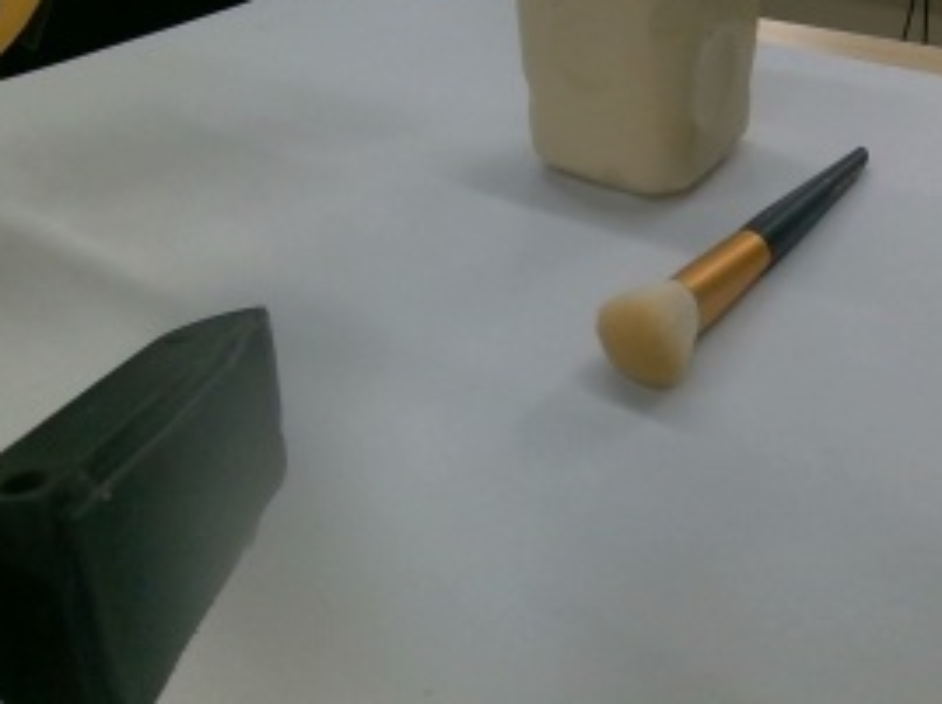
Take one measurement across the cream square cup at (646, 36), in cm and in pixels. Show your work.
Real size ≈ 9.5 cm
Edges: (520, 36), (754, 36)
Size in the image = 754 − 520 = 234 px
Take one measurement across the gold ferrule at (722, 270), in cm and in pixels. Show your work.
Real size ≈ 1.9 cm
Edges: (707, 250), (741, 295)
Size in the image = √((741 − 707)² + (295 − 250)²) = 56 px
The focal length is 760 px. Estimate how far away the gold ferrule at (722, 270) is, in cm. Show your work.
Depth = focal length × real size ÷ size in the image = 760 × 1.9 ÷ 56 = 25.8 cm
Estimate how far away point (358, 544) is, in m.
0.194
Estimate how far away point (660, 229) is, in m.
0.303
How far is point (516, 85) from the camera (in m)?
0.429
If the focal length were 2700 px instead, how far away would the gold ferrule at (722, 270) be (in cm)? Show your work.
Depth = focal length × real size ÷ size in the image = 2700 × 1.9 ÷ 56 = 91.6 cm
